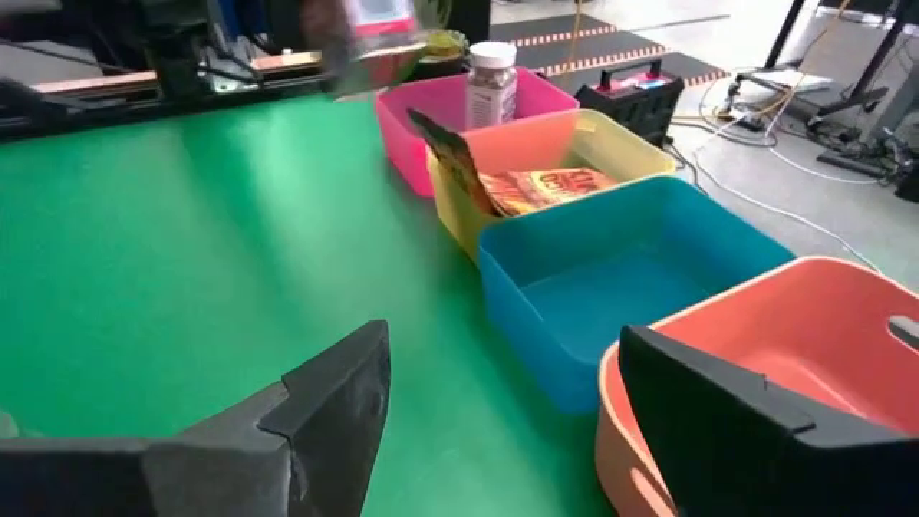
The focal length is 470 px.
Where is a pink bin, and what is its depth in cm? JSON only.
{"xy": [435, 95], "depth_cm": 50.6}
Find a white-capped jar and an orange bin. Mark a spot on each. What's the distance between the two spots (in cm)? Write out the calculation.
White-capped jar: at (490, 86), depth ≈ 46.4 cm
Orange bin: at (796, 325), depth ≈ 29.9 cm
Gap across the image ≈ 28.6 cm
Depth gap = 46.4 - 29.9 = 16.5 cm
Distance = √(gap across the image² + depth gap²) = √(28.6² + 16.5²) = 33.0 cm
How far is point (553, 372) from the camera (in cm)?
27.3
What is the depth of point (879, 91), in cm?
245.3
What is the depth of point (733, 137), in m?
2.395
